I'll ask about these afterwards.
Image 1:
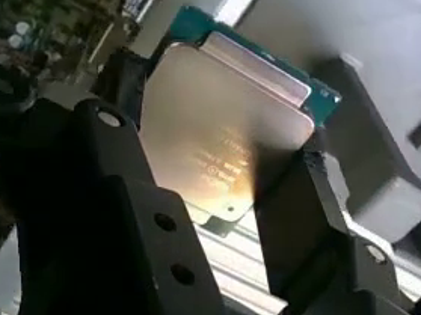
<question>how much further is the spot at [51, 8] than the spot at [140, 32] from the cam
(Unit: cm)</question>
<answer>14.7</answer>
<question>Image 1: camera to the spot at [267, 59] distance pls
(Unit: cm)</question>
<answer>13.8</answer>
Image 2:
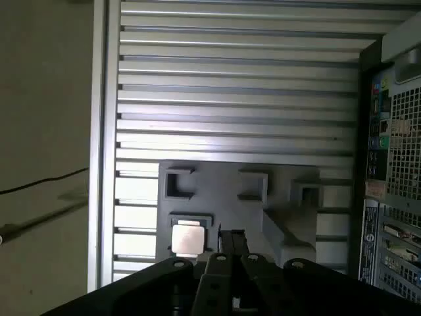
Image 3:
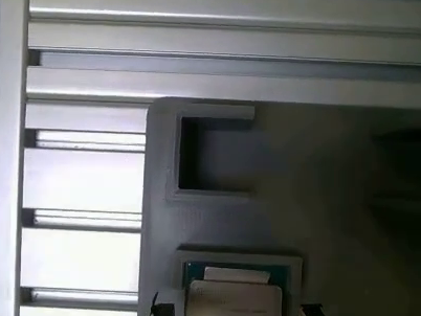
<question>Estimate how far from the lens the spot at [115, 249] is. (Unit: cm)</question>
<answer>20.2</answer>
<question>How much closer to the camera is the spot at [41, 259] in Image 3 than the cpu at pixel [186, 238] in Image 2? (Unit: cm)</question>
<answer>13.8</answer>
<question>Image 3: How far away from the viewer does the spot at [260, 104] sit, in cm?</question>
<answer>20.1</answer>
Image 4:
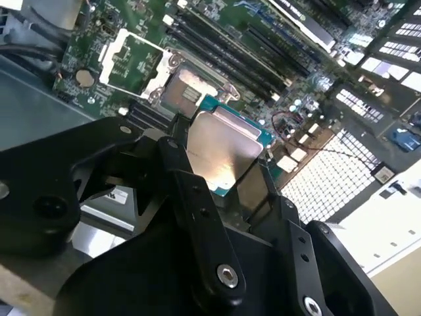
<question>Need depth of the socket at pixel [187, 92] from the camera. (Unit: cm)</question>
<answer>31.4</answer>
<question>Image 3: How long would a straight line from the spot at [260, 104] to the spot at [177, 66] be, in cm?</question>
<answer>4.5</answer>
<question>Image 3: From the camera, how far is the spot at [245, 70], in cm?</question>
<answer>20.7</answer>
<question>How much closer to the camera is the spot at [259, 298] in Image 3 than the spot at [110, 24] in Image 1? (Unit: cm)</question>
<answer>5.0</answer>
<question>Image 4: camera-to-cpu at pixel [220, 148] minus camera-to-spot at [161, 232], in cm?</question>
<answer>6.7</answer>
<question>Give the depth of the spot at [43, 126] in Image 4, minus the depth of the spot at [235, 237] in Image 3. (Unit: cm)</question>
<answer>7.8</answer>
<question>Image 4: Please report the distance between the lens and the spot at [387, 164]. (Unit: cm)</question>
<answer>22.0</answer>
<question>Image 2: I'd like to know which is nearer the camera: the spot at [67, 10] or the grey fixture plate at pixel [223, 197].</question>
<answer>grey fixture plate at pixel [223, 197]</answer>
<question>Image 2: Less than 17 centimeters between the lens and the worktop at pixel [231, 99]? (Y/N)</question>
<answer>N.</answer>
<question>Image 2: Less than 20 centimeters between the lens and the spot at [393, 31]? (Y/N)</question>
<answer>N.</answer>
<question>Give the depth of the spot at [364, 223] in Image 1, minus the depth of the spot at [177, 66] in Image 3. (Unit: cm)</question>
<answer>5.9</answer>
